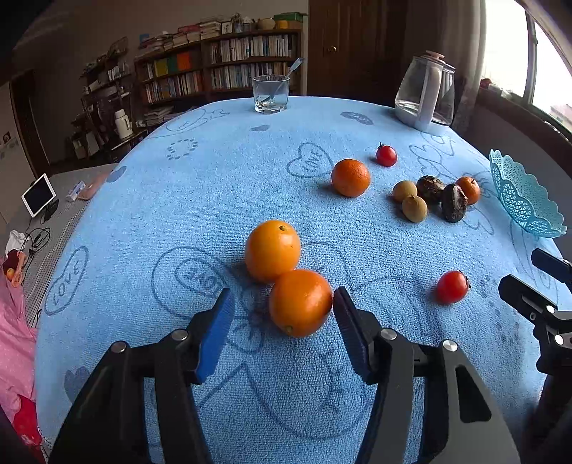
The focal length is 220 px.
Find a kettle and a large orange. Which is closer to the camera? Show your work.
Kettle: pixel (425, 94), depth ≈ 29.4 cm
Large orange: pixel (272, 245), depth ≈ 12.6 cm
Compare the depths: 12.6 < 29.4
Closer to the camera: large orange
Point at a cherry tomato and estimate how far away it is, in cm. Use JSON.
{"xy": [453, 286], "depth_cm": 12.4}
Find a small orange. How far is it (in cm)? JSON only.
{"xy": [300, 295], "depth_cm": 11.0}
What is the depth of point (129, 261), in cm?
15.2
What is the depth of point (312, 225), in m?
0.19
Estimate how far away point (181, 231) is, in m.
0.18
